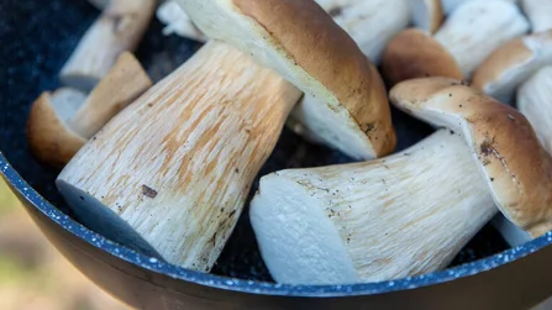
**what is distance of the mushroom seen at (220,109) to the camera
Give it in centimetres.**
40.6

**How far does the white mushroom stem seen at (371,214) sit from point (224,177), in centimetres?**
5.1

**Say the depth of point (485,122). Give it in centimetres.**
38.1

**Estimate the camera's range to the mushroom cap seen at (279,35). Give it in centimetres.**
37.0

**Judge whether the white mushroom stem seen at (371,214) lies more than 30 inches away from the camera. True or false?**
False

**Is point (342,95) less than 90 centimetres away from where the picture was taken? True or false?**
True

